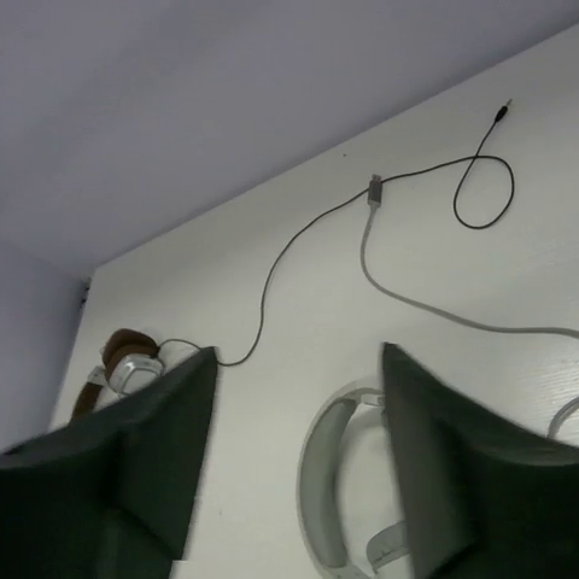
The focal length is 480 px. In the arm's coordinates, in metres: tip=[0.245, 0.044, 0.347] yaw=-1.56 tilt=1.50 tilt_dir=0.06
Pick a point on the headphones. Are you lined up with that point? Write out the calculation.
Headphones: at (317, 509)
Where the gripper would land if lowered vertically: (545, 514)
Offset right in the image ≈ -0.196 m
Offset up in the image ≈ 0.020 m
Image right, in the arm's axes = (cos(yaw), sin(yaw)) = (cos(-1.56), sin(-1.56)) = (0.011, -1.000)
Image up, in the arm's axes = (-sin(yaw), cos(yaw)) = (1.000, 0.011)
Move = offset right × image right + offset up × image up = -0.196 × (0.011, -1.000) + 0.020 × (1.000, 0.011) = (0.018, 0.196) m
New position = tip + move = (0.245, 0.044) + (0.018, 0.196) = (0.263, 0.240) m
Length of the move = √(0.018² + 0.196²) = 0.197 m
Lined up (within 0.02 m)? 0.197 ≥ 0.02, so no
